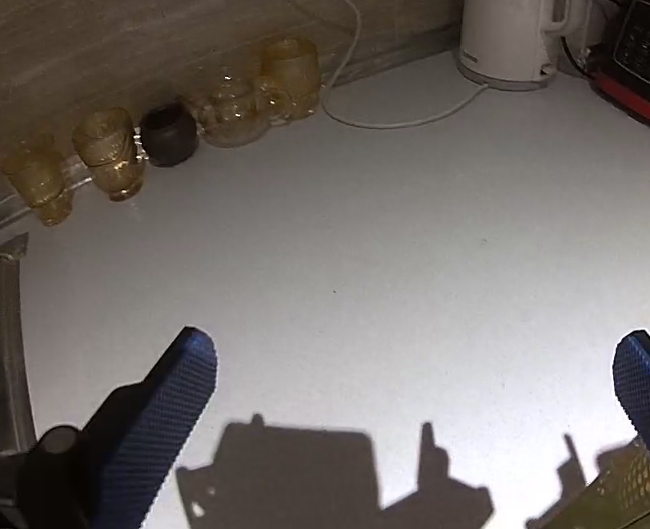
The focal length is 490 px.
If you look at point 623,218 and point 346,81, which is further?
point 346,81

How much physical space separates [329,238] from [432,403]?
7.58 inches

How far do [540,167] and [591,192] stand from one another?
0.217 feet

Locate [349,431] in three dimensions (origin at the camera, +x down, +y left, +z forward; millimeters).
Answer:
(118, -14, 335)

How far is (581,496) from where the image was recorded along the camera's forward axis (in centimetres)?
27.0

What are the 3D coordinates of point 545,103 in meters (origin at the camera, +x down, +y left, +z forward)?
(-0.215, -0.295, 0.592)

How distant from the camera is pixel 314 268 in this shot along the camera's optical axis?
0.44 metres

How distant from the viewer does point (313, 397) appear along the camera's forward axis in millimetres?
356

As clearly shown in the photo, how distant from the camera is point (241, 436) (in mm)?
342

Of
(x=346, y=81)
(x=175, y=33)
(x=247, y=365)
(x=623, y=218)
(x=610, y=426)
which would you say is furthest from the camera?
(x=346, y=81)

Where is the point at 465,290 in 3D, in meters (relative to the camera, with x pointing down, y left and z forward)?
(0.023, -0.117, 0.403)

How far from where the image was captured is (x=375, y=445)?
32.5 centimetres

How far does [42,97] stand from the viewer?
0.49 meters

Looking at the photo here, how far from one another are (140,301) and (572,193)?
0.45 meters

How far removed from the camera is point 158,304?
43.7 centimetres

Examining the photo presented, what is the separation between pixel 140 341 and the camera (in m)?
0.41

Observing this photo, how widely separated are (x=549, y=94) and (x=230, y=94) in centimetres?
43.0

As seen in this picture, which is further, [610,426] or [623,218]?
[623,218]

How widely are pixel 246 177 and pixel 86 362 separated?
0.883 ft

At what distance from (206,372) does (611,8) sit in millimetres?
748

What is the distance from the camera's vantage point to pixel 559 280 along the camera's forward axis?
394mm

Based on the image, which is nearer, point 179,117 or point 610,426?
point 610,426

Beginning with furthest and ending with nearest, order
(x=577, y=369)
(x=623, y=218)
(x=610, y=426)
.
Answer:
(x=623, y=218) > (x=577, y=369) > (x=610, y=426)
